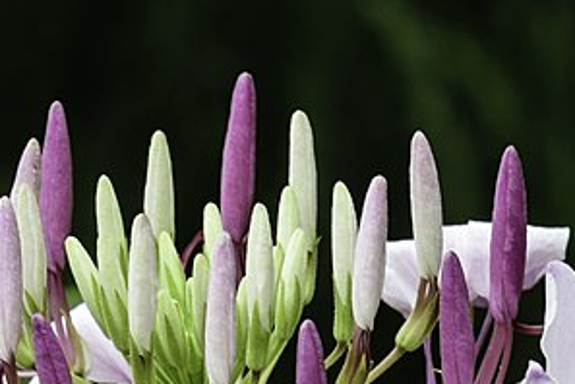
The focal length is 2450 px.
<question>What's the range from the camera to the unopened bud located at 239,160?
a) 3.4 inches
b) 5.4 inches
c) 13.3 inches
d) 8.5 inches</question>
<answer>c</answer>
